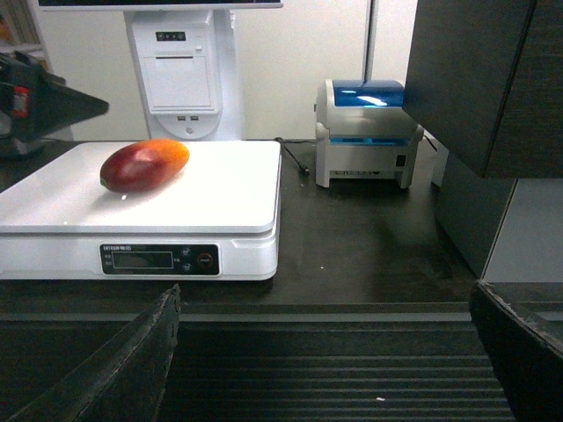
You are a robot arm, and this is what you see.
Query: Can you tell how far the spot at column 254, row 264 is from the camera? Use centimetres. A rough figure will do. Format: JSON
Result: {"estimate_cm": 40}
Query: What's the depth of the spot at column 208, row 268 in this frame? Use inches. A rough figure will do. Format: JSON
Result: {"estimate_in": 15}
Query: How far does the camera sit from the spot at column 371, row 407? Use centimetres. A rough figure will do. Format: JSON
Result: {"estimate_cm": 48}
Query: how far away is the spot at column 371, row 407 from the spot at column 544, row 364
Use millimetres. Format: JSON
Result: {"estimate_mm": 466}
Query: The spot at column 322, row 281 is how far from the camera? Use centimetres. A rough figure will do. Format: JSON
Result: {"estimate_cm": 44}
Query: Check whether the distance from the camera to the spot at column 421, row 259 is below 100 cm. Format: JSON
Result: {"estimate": true}
